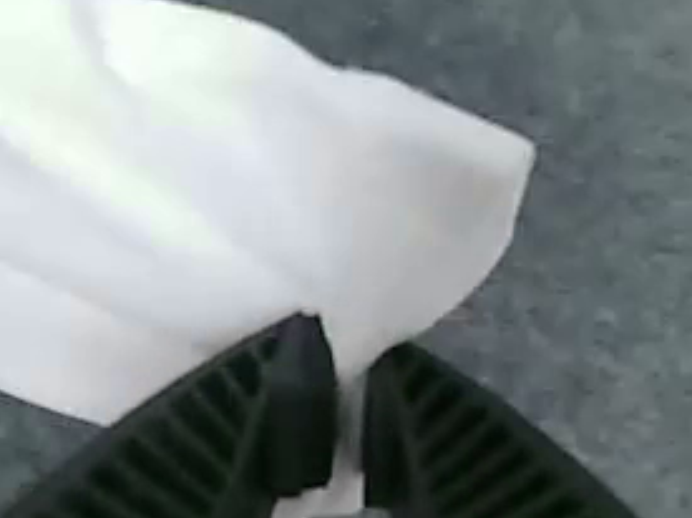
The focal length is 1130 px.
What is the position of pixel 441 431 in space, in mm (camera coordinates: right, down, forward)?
(10, 17, 115)

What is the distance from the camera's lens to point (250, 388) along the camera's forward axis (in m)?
0.13

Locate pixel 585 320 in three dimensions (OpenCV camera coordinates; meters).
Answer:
(0.085, 0.022, 0.402)

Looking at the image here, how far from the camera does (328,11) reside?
1.209 feet

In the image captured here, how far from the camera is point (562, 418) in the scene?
0.40m

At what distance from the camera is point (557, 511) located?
0.334 ft

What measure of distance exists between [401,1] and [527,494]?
0.29 metres

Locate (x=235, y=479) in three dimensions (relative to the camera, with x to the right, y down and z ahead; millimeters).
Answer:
(-10, 20, 109)

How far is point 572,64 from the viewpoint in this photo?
40.5cm

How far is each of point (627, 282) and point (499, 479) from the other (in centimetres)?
31.5

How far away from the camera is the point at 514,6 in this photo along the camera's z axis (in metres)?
0.40

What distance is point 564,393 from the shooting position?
39.7cm

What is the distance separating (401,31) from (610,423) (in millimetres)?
157

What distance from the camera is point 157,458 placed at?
0.360 feet

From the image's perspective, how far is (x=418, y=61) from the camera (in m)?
0.38
